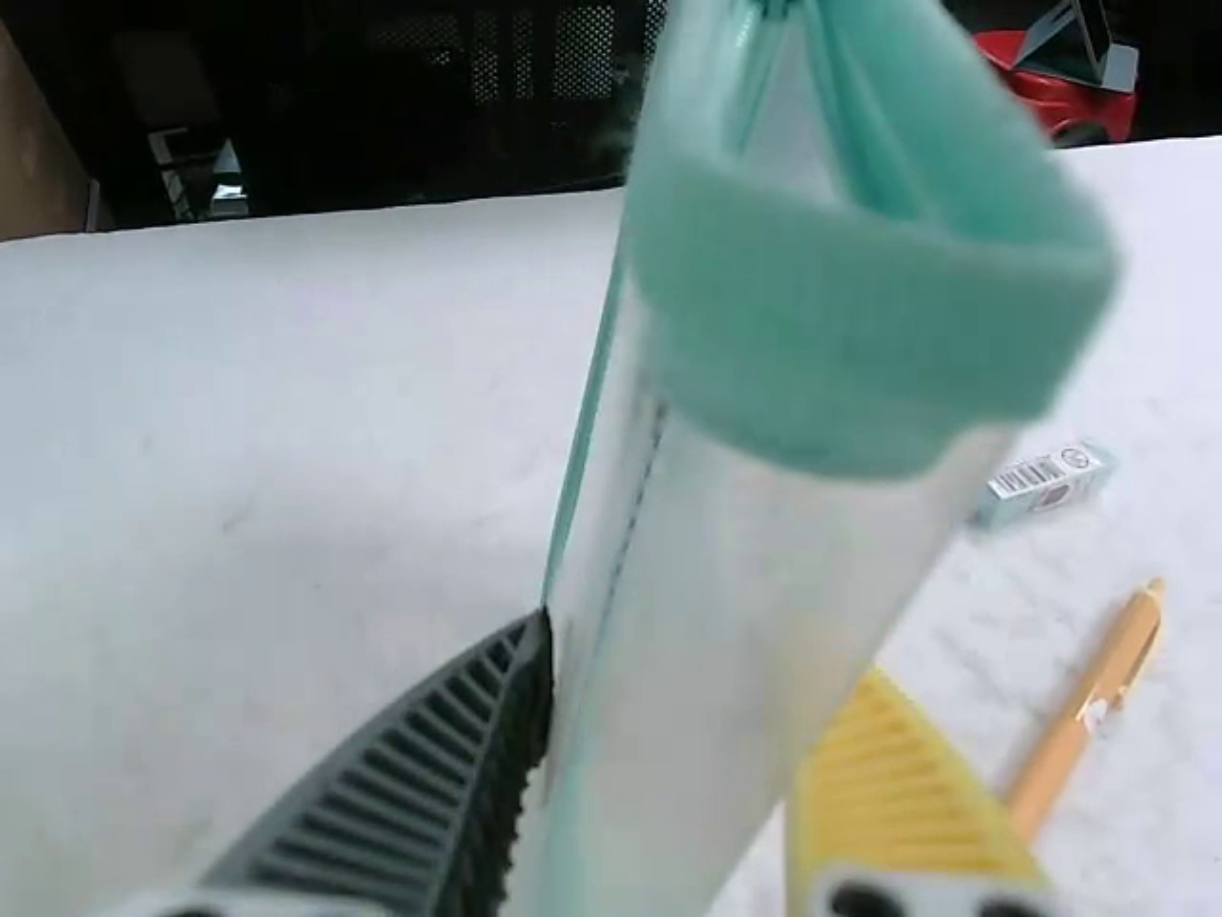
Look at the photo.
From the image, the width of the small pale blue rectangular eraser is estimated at 2 centimetres.
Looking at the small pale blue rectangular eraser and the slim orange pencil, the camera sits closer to the slim orange pencil.
